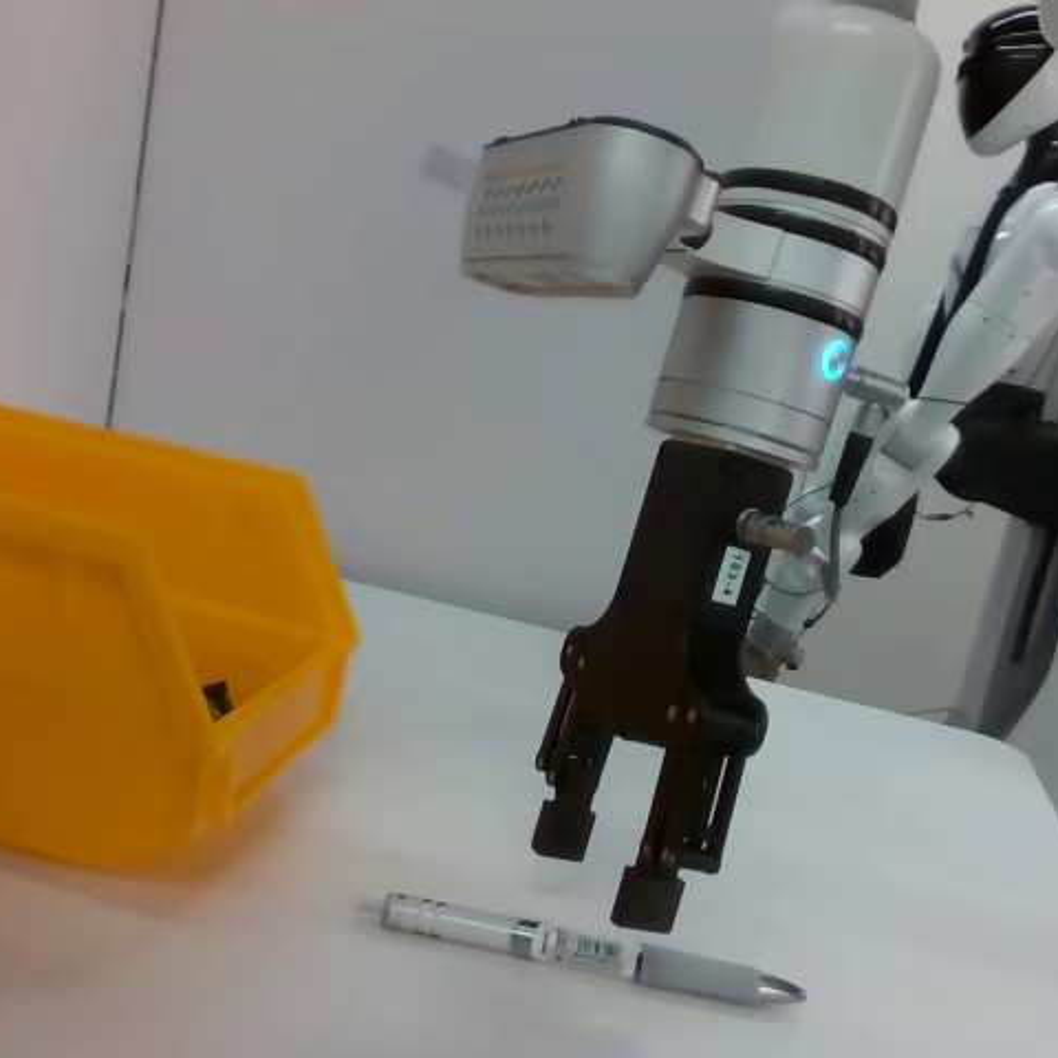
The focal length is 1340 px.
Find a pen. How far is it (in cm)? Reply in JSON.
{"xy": [587, 951], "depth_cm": 43.6}
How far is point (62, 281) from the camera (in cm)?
80.7
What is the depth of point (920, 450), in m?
1.818
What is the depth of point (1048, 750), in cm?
190.2
